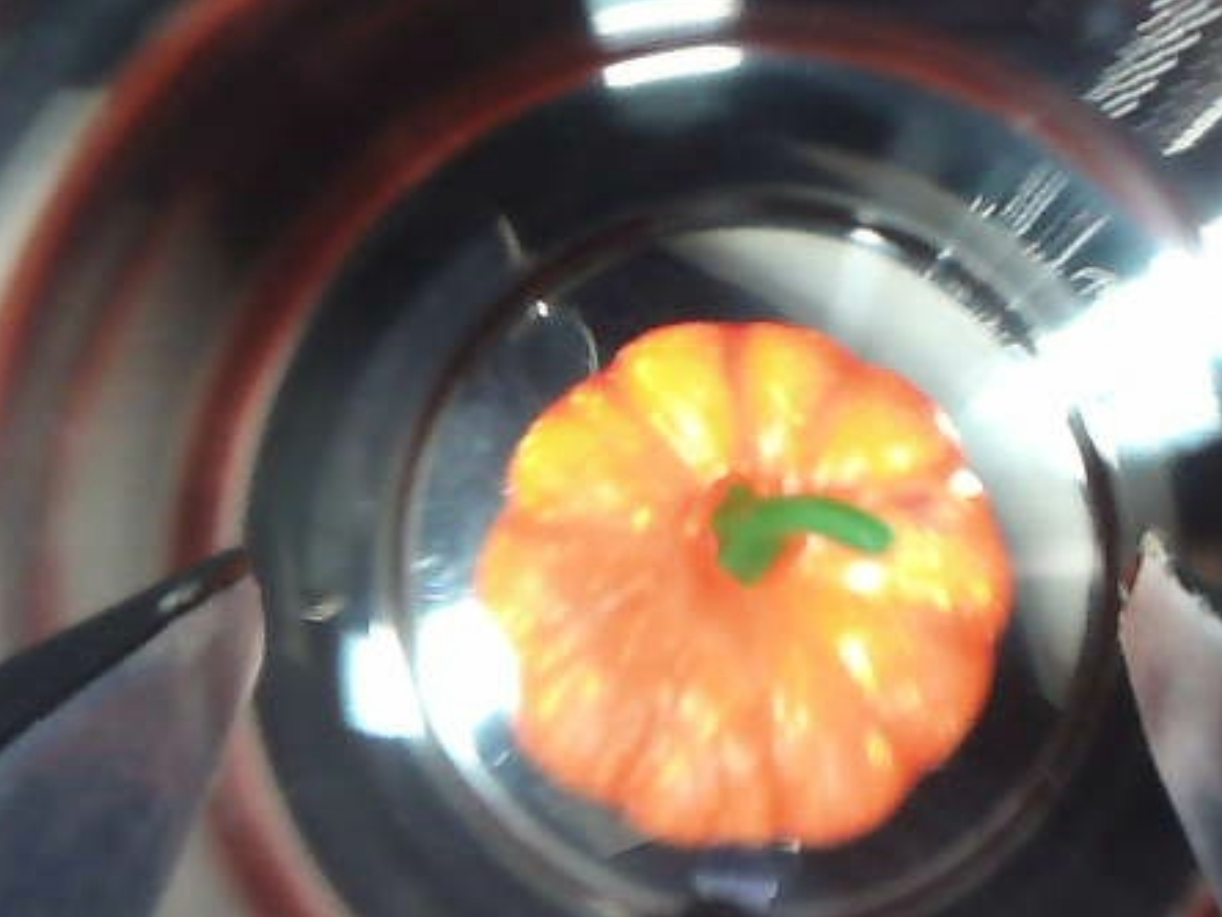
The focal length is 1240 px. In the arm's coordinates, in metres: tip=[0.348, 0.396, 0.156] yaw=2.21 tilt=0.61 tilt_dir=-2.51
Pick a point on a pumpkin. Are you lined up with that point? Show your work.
Pumpkin: pixel (744, 574)
Spot straight below the gripper: (690, 595)
Offset right in the image ≈ 0.007 m
Offset up in the image ≈ 0.003 m
Image right, in the arm's axes = (cos(yaw), sin(yaw)) = (cos(2.21), sin(2.21)) = (-0.597, 0.803)
Image up, in the arm's axes = (-sin(yaw), cos(yaw)) = (-0.803, -0.597)
Move = offset right * image right + offset up * image up = 0.007 * (-0.597, 0.803) + 0.003 * (-0.803, -0.597) = (-0.007, 0.004) m
Target = tip + move = (0.348, 0.396) + (-0.007, 0.004) = (0.341, 0.400) m
Length of the move = sqrt((-0.007)^2 + 0.004^2) = 0.008 m
Lined up (within 0.02 m)? 0.008 < 0.02, so yes
